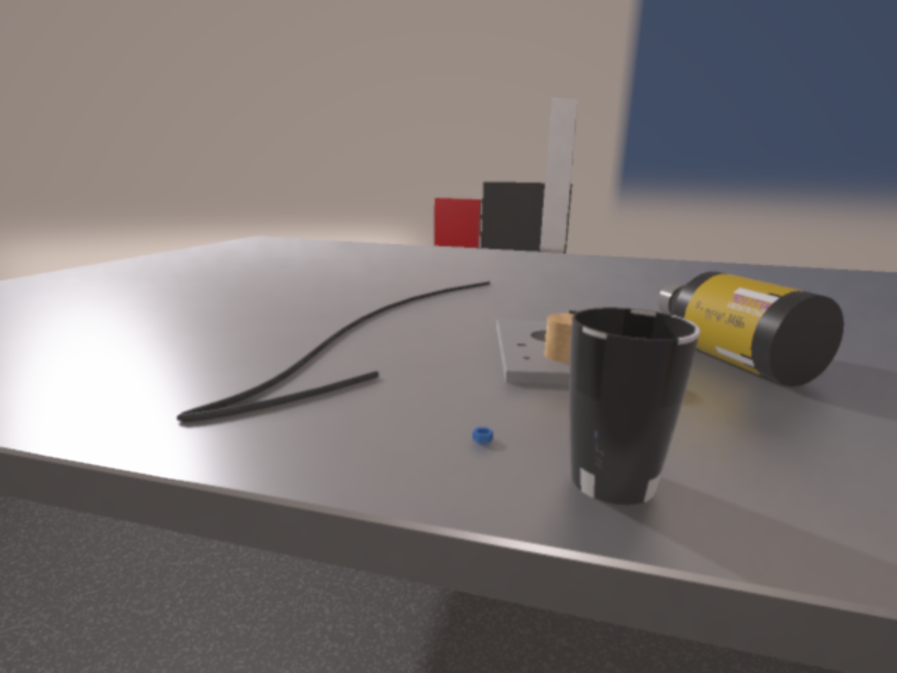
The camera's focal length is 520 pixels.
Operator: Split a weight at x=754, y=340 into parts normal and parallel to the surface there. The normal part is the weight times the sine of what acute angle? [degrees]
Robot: 0°.
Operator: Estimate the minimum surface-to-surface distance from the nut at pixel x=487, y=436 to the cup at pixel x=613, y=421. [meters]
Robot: 0.04 meters.
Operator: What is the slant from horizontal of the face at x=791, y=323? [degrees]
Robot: 89°.
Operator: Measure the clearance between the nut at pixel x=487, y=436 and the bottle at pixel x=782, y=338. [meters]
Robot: 0.21 meters.
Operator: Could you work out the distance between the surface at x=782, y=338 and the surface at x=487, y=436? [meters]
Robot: 0.22 meters.
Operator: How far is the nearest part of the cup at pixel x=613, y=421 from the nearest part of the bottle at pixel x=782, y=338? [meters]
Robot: 0.15 meters.
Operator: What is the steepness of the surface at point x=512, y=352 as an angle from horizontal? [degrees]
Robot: 0°.
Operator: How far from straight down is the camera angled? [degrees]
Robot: 73°.
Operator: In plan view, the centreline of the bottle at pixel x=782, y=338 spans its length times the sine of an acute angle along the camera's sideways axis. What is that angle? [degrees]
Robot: 18°.
